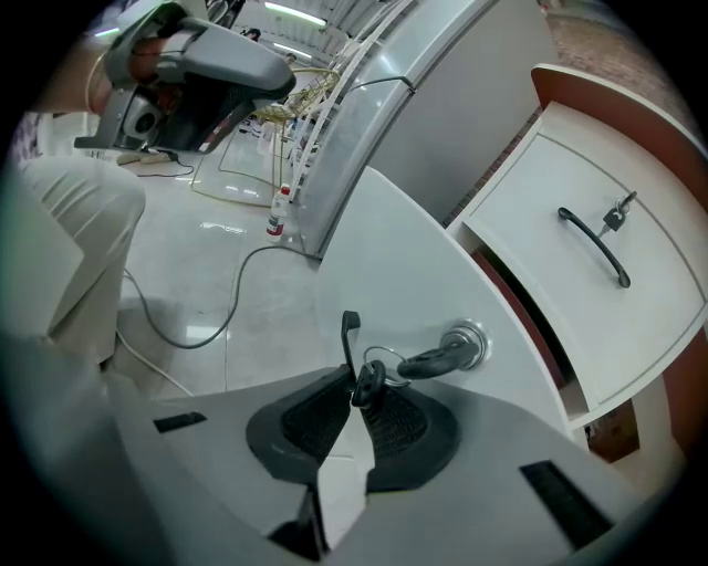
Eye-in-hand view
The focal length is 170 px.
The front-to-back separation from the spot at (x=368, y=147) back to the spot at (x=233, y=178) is 42.3 cm.
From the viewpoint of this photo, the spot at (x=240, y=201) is 71.5 cm away.
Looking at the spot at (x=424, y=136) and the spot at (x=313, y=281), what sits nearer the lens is the spot at (x=424, y=136).
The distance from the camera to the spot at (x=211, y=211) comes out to 57.2 cm.
